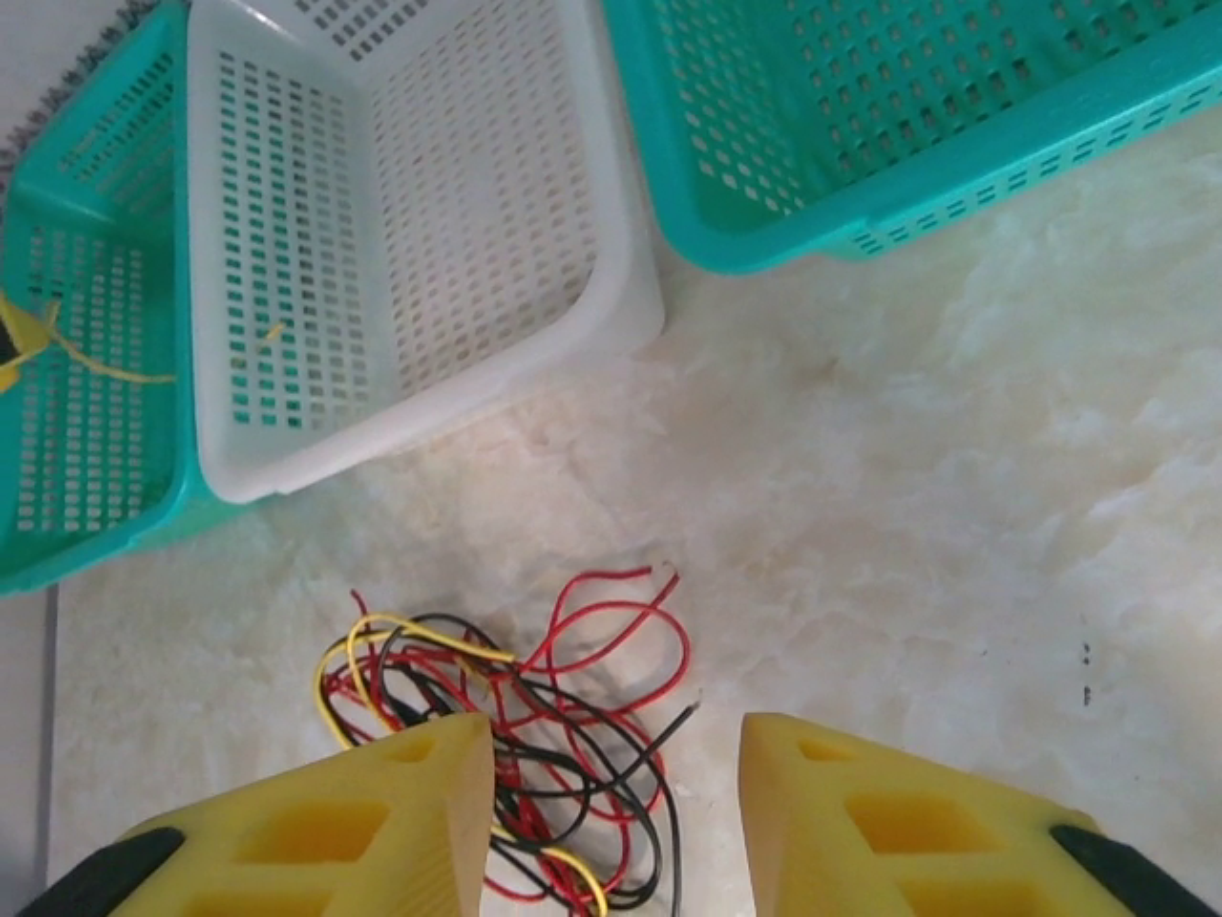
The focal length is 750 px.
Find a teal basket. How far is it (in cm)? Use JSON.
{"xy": [842, 128], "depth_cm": 32.5}
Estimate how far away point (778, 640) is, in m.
0.315
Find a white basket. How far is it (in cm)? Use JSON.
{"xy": [422, 228], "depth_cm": 46.2}
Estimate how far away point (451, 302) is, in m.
0.440
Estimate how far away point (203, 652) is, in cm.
54.3
